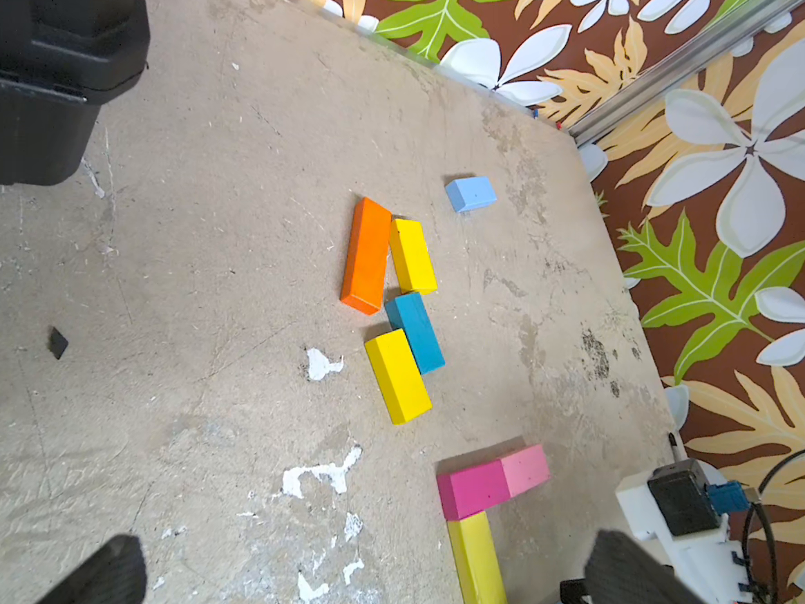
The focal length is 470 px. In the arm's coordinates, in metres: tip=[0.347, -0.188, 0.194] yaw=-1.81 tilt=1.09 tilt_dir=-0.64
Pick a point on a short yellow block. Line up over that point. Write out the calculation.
Short yellow block: at (390, 349)
Going straight down, the gripper lands at: (150, 563)
Error right in the image ≈ 0.133 m
Error up in the image ≈ 0.128 m
Image right, in the arm's axes = (cos(yaw), sin(yaw)) = (cos(-1.81), sin(-1.81)) = (-0.237, -0.972)
Image up, in the arm's axes = (-sin(yaw), cos(yaw)) = (0.972, -0.237)
Move = error right * image right + error up * image up = 0.133 * (-0.237, -0.972) + 0.128 * (0.972, -0.237) = (0.093, -0.160) m
Target = tip + move = (0.347, -0.188) + (0.093, -0.160) = (0.440, -0.348) m
Distance to move = sqrt(0.093^2 + (-0.160)^2) = 0.185 m
Lined up before the move (within 0.02 m)? 0.185 >= 0.02, so no
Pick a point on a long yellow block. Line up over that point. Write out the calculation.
Long yellow block: at (468, 533)
Going straight down, the gripper lands at: (150, 563)
Error right in the image ≈ 0.206 m
Error up in the image ≈ 0.016 m
Image right, in the arm's axes = (cos(yaw), sin(yaw)) = (cos(-1.81), sin(-1.81)) = (-0.237, -0.972)
Image up, in the arm's axes = (-sin(yaw), cos(yaw)) = (0.972, -0.237)
Move = error right * image right + error up * image up = 0.206 * (-0.237, -0.972) + 0.016 * (0.972, -0.237) = (-0.033, -0.204) m
Target = tip + move = (0.347, -0.188) + (-0.033, -0.204) = (0.314, -0.392) m
Distance to move = sqrt((-0.033)^2 + (-0.204)^2) = 0.207 m
Lined up before the move (within 0.02 m)? 0.207 >= 0.02, so no
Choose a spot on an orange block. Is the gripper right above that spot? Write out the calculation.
Orange block: at (367, 257)
Going straight down, the gripper lands at: (150, 563)
Error right in the image ≈ 0.112 m
Error up in the image ≈ 0.195 m
Image right, in the arm's axes = (cos(yaw), sin(yaw)) = (cos(-1.81), sin(-1.81)) = (-0.237, -0.972)
Image up, in the arm's axes = (-sin(yaw), cos(yaw)) = (0.972, -0.237)
Move = error right * image right + error up * image up = 0.112 * (-0.237, -0.972) + 0.195 * (0.972, -0.237) = (0.163, -0.155) m
Target = tip + move = (0.347, -0.188) + (0.163, -0.155) = (0.510, -0.343) m
Distance to move = sqrt(0.163^2 + (-0.155)^2) = 0.225 m
Lined up (within 0.02 m)? 0.225 >= 0.02, so no
